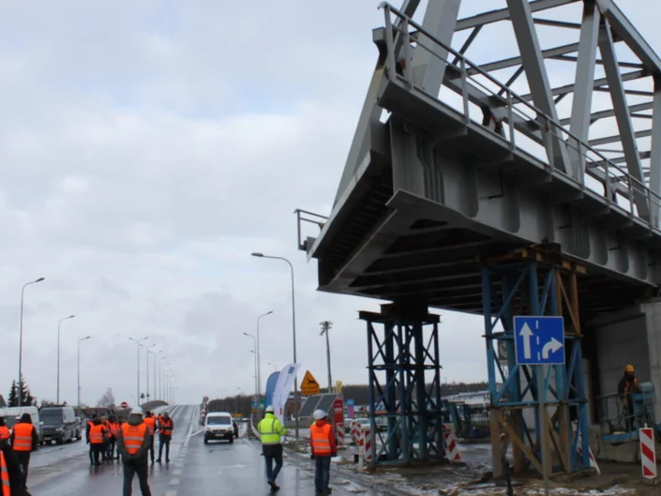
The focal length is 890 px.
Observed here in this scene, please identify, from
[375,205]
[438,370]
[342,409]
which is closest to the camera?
[375,205]

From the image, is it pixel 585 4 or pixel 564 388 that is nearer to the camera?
pixel 564 388

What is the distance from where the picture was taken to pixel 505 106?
16.4 metres

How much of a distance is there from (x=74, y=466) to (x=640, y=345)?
17.2m

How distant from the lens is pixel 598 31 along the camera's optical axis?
77.3 feet

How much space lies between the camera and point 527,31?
18.3 metres

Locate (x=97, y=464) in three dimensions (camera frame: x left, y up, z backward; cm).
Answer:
(691, -646, -2728)

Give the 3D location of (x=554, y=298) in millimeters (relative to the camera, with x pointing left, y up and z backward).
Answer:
(-4343, -984, -16928)

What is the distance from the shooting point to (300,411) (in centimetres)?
4650

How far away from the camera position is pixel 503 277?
17.3 metres

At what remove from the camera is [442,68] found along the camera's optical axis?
14252 mm

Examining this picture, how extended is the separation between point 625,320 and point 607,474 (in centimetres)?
767

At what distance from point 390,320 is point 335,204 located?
6.51 m

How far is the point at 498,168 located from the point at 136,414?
7.42m

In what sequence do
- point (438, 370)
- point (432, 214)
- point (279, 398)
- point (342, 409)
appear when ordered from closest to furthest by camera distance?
point (432, 214), point (438, 370), point (279, 398), point (342, 409)

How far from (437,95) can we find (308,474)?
1174 cm

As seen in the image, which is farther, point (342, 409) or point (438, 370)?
point (342, 409)

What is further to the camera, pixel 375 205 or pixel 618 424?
pixel 618 424

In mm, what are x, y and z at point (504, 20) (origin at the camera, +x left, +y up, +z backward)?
(-4690, 6136, -23426)

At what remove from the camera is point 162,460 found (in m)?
29.9

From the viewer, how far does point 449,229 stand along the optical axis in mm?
16698

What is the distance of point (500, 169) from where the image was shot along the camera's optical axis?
51.7ft

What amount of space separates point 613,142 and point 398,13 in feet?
89.1
